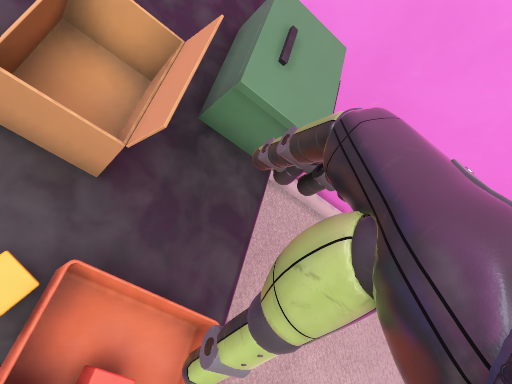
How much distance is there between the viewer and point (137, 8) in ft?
1.253

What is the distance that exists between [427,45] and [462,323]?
3.483 ft

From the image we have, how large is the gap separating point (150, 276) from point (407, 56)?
917 mm

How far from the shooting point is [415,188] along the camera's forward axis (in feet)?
0.299

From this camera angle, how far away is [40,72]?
38.7cm

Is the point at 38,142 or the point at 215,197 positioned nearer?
the point at 38,142

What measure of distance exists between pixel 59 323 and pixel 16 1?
336 mm

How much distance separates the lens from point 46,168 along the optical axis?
36.8 cm

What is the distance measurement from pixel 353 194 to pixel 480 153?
1321 millimetres

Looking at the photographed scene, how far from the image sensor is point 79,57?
418 millimetres

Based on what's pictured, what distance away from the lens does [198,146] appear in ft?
1.597

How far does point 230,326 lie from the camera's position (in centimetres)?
13.8

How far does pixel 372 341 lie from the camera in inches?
67.74

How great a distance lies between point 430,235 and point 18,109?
13.92 inches

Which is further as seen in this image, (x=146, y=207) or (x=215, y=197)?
(x=215, y=197)

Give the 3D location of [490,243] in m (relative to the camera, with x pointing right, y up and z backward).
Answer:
(0.045, -0.010, -0.072)

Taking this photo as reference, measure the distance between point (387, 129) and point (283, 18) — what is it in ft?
1.448

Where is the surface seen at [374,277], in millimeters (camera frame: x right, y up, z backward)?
(28, -20, -89)

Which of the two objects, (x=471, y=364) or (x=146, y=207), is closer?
(x=471, y=364)

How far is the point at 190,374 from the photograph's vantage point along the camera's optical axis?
0.155m

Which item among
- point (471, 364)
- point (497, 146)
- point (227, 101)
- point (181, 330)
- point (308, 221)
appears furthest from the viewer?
point (308, 221)

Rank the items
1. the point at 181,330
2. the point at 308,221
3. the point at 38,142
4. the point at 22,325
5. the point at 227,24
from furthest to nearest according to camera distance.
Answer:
the point at 308,221 → the point at 227,24 → the point at 181,330 → the point at 38,142 → the point at 22,325

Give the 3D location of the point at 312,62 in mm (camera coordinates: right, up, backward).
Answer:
(78, 179, -515)
